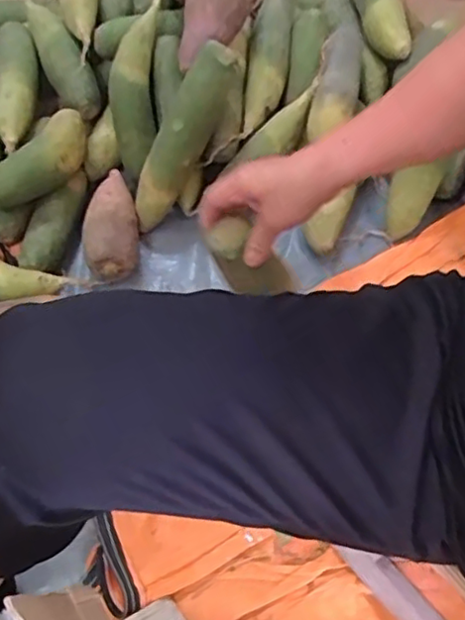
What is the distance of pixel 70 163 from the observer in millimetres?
844

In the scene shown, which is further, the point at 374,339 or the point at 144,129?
the point at 144,129

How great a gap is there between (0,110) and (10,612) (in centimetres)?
73.8

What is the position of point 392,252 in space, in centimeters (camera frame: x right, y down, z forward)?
(21.0, -7.0, 85.7)

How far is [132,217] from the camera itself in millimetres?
829

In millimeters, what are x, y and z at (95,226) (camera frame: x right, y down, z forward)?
(-174, -101, 805)

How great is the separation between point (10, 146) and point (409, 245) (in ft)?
1.770

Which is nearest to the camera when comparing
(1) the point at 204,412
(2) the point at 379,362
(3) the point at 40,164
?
(1) the point at 204,412

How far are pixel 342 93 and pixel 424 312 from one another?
19.17 inches

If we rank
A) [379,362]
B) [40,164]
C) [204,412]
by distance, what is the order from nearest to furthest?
1. [204,412]
2. [379,362]
3. [40,164]

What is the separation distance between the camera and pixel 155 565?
62.4 cm

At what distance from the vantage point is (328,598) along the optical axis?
0.630m

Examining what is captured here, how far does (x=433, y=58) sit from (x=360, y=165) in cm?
8.5

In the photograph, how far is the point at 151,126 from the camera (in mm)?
857

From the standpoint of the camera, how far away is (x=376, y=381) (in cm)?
35.9

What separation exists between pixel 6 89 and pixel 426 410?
0.748 m

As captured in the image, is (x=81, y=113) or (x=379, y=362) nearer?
(x=379, y=362)

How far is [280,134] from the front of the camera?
0.855 meters

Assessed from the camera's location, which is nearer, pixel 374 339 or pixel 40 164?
pixel 374 339

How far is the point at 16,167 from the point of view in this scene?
2.610 feet

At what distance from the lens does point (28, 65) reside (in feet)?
2.953

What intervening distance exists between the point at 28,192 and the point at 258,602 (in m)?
0.574

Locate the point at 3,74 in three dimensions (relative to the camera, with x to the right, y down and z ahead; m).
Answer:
(-0.309, -0.307, 0.884)
